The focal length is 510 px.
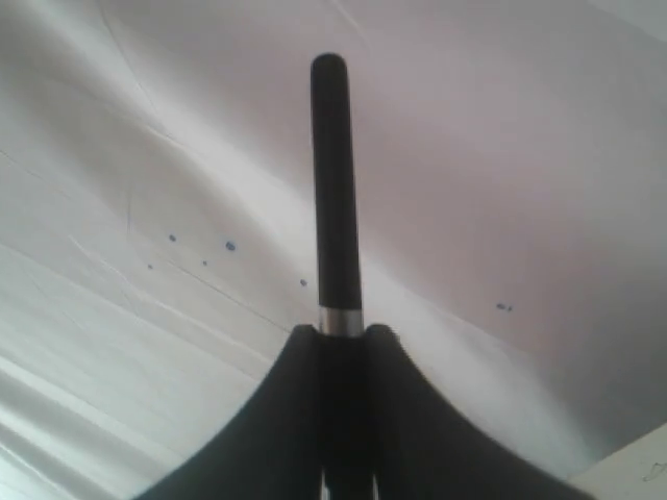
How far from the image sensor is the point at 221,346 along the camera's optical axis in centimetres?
57.2

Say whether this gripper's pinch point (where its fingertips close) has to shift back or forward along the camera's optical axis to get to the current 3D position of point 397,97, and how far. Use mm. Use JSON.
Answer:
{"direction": "forward", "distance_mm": 219}

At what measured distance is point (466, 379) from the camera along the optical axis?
0.47m

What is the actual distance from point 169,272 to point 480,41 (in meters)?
0.38

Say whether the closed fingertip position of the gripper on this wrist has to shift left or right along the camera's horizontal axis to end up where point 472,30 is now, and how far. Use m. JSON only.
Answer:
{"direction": "right", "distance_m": 0.079}

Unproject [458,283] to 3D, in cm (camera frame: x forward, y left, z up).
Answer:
(41.2, -10.0, -4.5)

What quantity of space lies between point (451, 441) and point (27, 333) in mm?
767

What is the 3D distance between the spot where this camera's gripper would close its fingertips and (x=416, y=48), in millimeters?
249

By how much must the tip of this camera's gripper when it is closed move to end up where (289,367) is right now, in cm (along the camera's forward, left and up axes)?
(-2.3, 1.0, 0.7)

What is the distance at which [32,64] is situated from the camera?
0.45 metres

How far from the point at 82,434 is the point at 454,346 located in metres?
0.63

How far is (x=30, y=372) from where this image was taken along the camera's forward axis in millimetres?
741

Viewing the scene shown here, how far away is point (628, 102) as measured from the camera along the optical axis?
0.29 metres

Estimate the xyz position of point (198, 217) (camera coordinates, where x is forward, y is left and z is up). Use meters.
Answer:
(0.480, 0.125, 0.010)

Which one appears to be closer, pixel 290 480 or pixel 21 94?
pixel 290 480

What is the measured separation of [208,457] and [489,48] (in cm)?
28.9

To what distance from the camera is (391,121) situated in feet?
1.15

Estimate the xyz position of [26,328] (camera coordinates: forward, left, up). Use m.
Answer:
(0.693, 0.409, -0.135)

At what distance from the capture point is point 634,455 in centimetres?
32.2

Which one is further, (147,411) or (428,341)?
(147,411)

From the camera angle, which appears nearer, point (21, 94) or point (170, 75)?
point (170, 75)

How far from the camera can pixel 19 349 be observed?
727mm

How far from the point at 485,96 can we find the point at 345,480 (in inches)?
10.64

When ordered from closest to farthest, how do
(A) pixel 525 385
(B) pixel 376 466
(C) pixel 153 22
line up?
(B) pixel 376 466, (C) pixel 153 22, (A) pixel 525 385

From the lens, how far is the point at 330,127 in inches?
4.65

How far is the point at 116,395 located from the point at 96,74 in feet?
1.52

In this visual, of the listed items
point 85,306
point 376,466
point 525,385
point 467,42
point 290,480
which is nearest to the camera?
point 290,480
